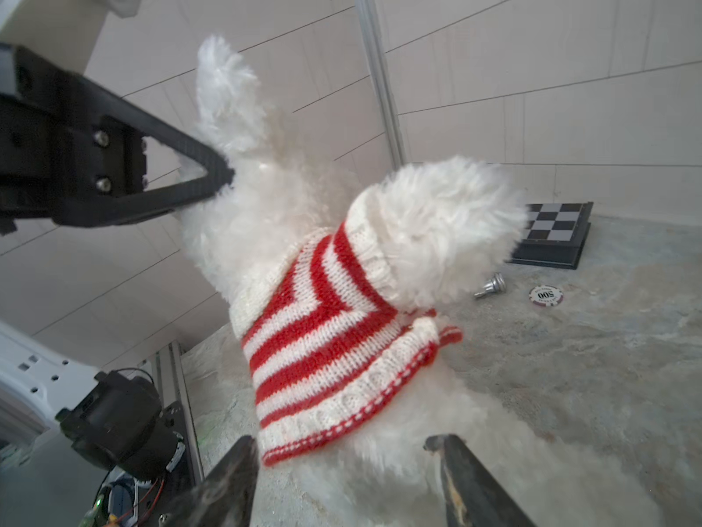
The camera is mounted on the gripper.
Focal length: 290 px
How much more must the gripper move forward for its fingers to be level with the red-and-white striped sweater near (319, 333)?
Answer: 3.4 centimetres.
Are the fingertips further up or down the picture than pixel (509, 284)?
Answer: Down.
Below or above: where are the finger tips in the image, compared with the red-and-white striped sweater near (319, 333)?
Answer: Below.
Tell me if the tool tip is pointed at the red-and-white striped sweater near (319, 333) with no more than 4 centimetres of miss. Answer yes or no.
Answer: Yes.
